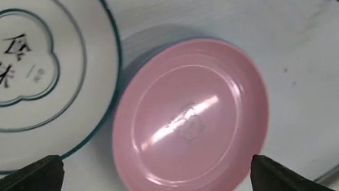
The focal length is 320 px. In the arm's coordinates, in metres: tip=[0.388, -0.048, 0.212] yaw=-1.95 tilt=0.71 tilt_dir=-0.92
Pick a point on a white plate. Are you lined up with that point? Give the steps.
White plate: at (2, 49)
Going straight down, the gripper lands at: (83, 92)
Gap right in the picture ≈ -0.068 m
Gap up in the picture ≈ 0.045 m
Picture right, in the arm's axes = (cos(yaw), sin(yaw)) = (cos(-1.95), sin(-1.95)) = (-0.370, -0.929)
Picture up, in the arm's axes = (-sin(yaw), cos(yaw)) = (0.929, -0.370)
Move = gap right · picture right + gap up · picture up = -0.068 · (-0.370, -0.929) + 0.045 · (0.929, -0.370) = (0.067, 0.047) m
Goal = tip + move = (0.388, -0.048) + (0.067, 0.047) = (0.455, -0.001) m
Length of the move = √(0.067² + 0.047²) = 0.082 m
Lined up (within 0.02 m)? 0.082 ≥ 0.02, so no
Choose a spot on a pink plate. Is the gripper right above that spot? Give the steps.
Pink plate: at (190, 123)
Going straight down, the gripper lands at: (83, 92)
Gap right in the picture ≈ 0.118 m
Gap up in the picture ≈ -0.045 m
Picture right, in the arm's axes = (cos(yaw), sin(yaw)) = (cos(-1.95), sin(-1.95)) = (-0.370, -0.929)
Picture up, in the arm's axes = (-sin(yaw), cos(yaw)) = (0.929, -0.370)
Move = gap right · picture right + gap up · picture up = 0.118 · (-0.370, -0.929) + (-0.045) · (0.929, -0.370) = (-0.085, -0.093) m
Goal = tip + move = (0.388, -0.048) + (-0.085, -0.093) = (0.303, -0.141) m
Length of the move = √((-0.085)² + (-0.093)²) = 0.126 m
Lined up (within 0.02 m)? 0.126 ≥ 0.02, so no
